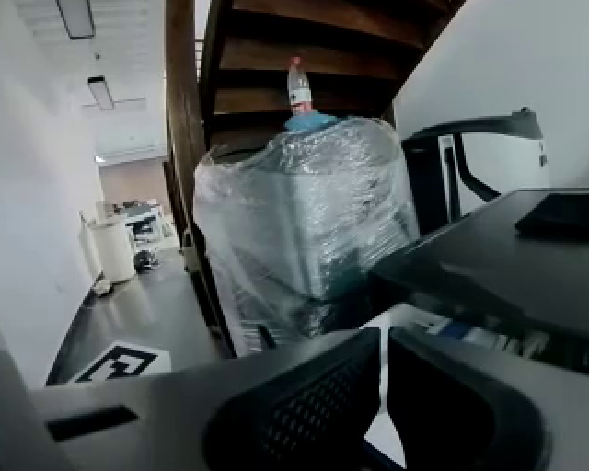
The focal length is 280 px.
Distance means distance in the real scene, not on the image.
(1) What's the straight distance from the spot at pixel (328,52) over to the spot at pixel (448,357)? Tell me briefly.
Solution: Somewhere around 1.62 meters.
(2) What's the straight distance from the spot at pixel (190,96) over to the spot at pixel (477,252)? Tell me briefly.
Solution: Somewhere around 1.46 meters.
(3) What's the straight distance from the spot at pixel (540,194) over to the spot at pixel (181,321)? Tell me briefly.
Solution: Somewhere around 2.44 meters.
